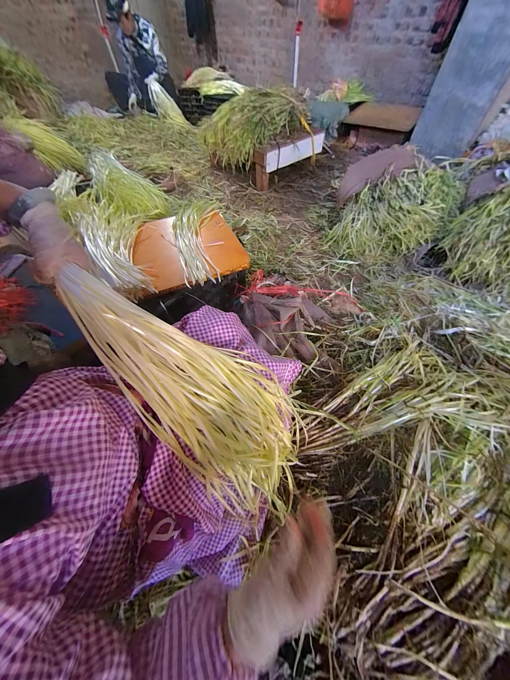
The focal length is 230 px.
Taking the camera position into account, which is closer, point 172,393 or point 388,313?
point 172,393

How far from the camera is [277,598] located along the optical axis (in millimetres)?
219

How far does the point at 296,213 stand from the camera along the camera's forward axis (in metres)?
1.490

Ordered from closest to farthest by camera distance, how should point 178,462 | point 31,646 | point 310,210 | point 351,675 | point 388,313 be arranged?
point 31,646
point 178,462
point 351,675
point 388,313
point 310,210

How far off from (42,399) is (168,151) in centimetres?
256.5

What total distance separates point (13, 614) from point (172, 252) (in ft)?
2.637

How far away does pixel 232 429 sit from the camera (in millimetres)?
400

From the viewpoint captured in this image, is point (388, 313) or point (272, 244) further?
point (272, 244)

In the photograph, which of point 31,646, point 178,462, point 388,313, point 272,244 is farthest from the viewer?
point 272,244

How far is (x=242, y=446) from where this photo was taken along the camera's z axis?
0.396m

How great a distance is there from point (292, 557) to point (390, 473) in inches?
15.79

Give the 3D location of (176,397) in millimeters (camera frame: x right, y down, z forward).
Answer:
(-136, 98, 389)

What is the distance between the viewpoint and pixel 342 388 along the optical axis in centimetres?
62.3

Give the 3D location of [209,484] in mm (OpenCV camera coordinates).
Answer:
(-82, 261, 408)

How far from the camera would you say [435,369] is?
0.705 metres

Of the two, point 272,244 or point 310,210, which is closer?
point 272,244

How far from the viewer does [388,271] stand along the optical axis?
112.1 cm

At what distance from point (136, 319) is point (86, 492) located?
0.766 ft

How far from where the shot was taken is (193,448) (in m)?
0.397

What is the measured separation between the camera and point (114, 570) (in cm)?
31.0

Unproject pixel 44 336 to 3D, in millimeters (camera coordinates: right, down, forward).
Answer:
(-528, -9, 568)

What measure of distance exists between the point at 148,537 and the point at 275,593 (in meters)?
0.228

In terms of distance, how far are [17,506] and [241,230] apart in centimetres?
142.1
